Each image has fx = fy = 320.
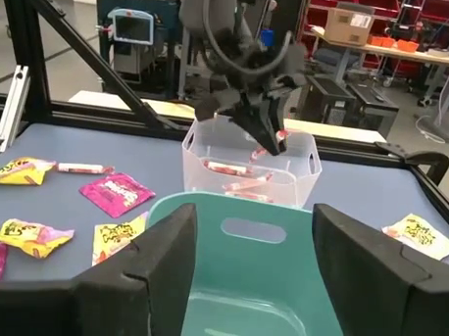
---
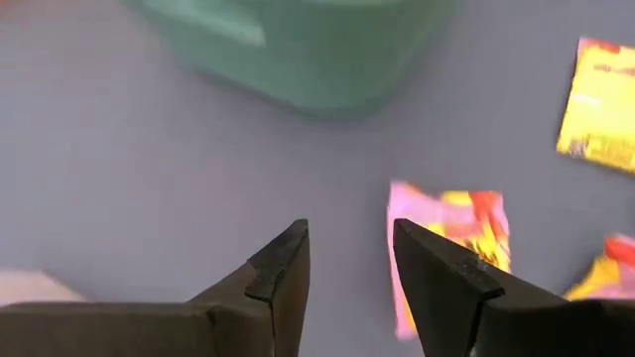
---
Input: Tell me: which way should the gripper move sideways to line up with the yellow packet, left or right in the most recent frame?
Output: right
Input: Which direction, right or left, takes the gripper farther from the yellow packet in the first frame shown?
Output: right
